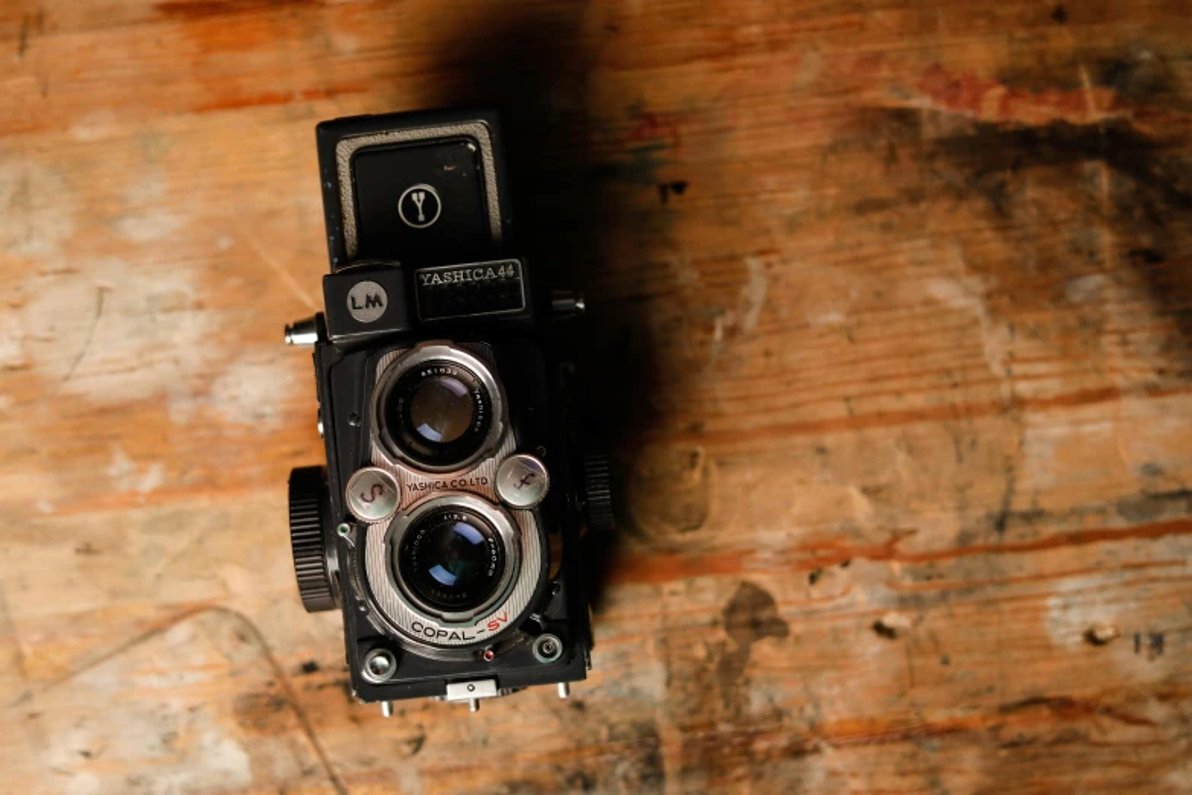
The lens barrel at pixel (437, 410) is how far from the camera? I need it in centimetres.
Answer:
Depth: 35.3 centimetres.
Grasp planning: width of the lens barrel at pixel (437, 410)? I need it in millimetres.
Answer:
That'd be about 34 millimetres.
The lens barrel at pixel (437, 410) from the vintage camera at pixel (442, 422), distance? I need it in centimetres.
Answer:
approx 0.4 centimetres
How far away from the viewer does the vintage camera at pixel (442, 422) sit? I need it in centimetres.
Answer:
The vintage camera at pixel (442, 422) sits about 35.3 centimetres away.
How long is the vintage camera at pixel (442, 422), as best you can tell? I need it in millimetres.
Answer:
Maybe 166 millimetres.
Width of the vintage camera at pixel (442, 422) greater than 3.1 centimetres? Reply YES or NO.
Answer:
YES.
